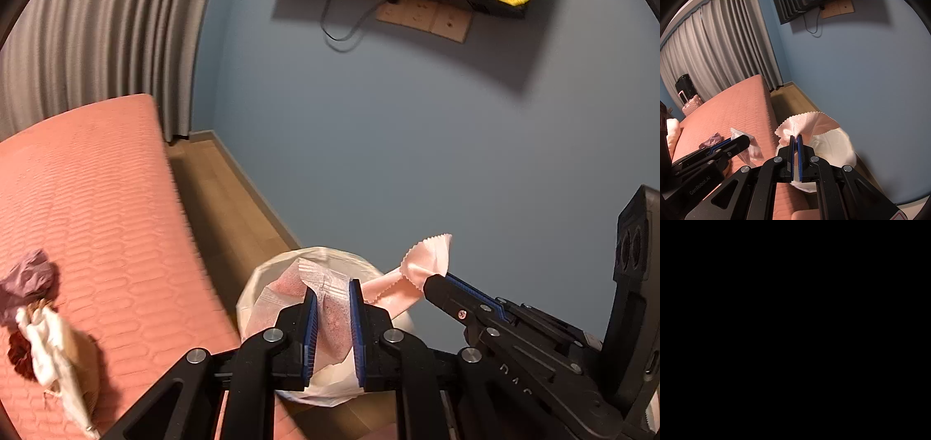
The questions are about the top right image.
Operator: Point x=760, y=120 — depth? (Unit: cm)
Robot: I'd estimate 50.9cm.
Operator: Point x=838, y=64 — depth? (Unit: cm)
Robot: I'd estimate 53.7cm.
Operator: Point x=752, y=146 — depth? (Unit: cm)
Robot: I'd estimate 13.5cm.
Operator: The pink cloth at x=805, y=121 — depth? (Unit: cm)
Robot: I'd estimate 12.4cm.
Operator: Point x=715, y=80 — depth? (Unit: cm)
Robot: I'd estimate 128.5cm.
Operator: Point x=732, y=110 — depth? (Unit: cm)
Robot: I'd estimate 66.0cm.
